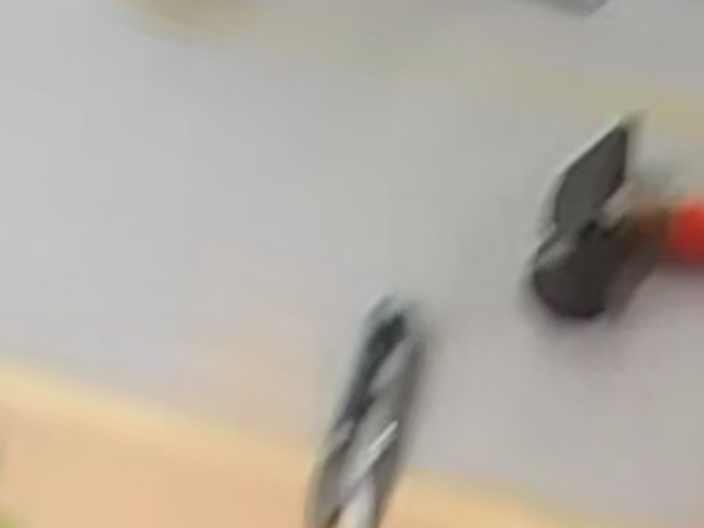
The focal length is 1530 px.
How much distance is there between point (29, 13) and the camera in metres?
0.821

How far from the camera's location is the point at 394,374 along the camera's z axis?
49.1cm

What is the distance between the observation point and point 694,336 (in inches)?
20.25

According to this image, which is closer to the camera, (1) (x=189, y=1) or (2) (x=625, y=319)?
(2) (x=625, y=319)

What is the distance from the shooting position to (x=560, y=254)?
505 millimetres

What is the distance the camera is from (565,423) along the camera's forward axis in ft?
1.670

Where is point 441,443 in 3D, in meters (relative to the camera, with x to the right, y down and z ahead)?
(0.029, 0.058, 0.499)

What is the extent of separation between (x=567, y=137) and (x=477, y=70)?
0.068 meters

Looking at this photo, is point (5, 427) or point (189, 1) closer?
point (5, 427)

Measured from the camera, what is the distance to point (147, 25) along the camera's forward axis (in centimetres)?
79.3

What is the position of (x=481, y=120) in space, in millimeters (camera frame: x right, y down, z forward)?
(66, -73, 779)

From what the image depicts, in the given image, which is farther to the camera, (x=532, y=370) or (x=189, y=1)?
(x=189, y=1)

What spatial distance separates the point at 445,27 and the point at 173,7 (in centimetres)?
14.2

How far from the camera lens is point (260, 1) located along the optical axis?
73.6 cm

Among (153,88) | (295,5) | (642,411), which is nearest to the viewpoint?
(642,411)

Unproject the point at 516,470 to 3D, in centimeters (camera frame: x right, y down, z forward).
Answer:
(5.4, 6.7, 49.7)

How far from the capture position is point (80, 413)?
1.644ft

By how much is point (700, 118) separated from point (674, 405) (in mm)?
143

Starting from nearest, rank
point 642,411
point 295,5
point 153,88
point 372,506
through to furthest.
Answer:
point 372,506 → point 642,411 → point 295,5 → point 153,88

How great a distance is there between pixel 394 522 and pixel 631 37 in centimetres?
31.5

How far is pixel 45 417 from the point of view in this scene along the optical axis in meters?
0.501

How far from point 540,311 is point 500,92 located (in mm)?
262

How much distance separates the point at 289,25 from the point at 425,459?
0.310 m
